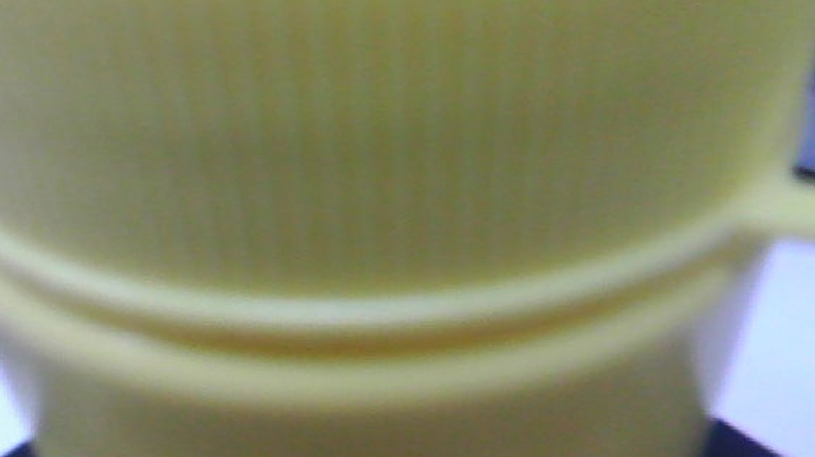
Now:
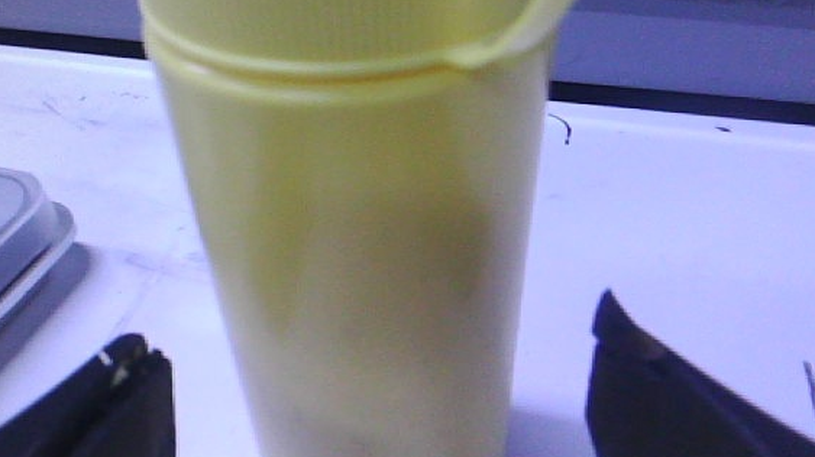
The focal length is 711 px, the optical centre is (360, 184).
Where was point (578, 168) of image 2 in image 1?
hidden
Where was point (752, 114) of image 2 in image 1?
hidden
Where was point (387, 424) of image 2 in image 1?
out of view
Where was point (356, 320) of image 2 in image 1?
out of view
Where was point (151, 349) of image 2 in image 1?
on the gripper
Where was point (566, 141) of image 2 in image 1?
hidden
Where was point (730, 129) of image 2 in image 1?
hidden
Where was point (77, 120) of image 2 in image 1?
out of view
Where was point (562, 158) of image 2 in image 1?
hidden
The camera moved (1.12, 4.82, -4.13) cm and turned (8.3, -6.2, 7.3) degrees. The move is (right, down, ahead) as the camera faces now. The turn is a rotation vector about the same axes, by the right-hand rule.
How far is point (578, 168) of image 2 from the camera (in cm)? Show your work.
Same point in image 1: hidden, so can't triangulate
Depth ≈ 31.1 cm
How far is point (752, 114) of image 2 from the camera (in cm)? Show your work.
Same point in image 1: hidden, so can't triangulate
Depth ≈ 34.2 cm
